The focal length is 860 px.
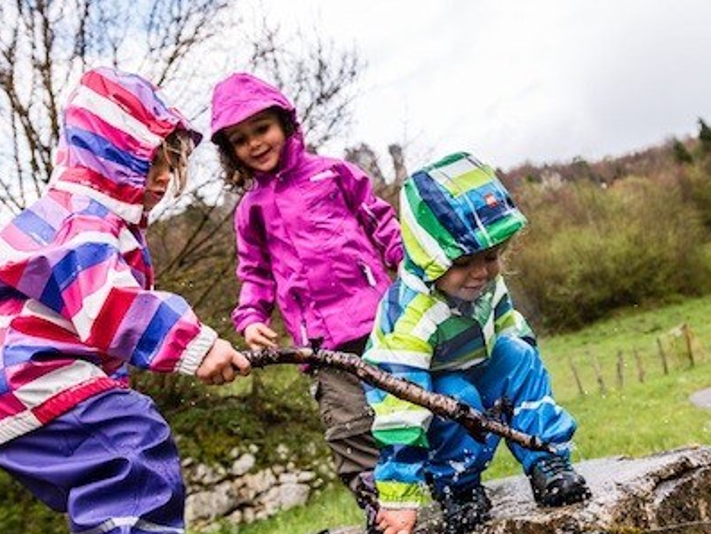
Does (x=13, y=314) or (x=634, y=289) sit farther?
(x=634, y=289)

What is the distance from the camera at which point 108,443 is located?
2.32 meters

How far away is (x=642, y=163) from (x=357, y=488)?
66.4m

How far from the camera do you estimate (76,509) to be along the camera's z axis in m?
2.25

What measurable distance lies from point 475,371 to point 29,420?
1.43 m

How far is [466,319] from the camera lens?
274 cm

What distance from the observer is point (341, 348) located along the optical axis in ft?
11.6

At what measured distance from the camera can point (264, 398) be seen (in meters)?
10.1

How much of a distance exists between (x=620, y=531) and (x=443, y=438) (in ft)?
2.52

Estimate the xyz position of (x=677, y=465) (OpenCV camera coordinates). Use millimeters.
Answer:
(1102, 676, 2878)

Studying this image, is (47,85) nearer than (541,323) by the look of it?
Yes

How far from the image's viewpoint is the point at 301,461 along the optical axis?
954cm

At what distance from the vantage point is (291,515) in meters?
8.68

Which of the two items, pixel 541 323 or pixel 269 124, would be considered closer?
pixel 269 124

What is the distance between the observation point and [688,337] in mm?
23293

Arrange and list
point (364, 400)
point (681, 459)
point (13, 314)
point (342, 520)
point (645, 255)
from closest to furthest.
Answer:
point (13, 314)
point (681, 459)
point (364, 400)
point (342, 520)
point (645, 255)

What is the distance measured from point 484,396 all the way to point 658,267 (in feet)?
129

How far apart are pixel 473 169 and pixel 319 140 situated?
6.81 m

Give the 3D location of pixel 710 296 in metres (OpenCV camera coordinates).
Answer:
(16.22, 1.35, 38.72)

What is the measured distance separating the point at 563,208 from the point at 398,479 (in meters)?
42.9

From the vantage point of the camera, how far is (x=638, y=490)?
2.66 m

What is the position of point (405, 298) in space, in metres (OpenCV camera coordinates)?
(0.16, 0.10, 2.75)

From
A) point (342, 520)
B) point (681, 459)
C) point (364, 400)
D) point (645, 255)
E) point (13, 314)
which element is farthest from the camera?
point (645, 255)
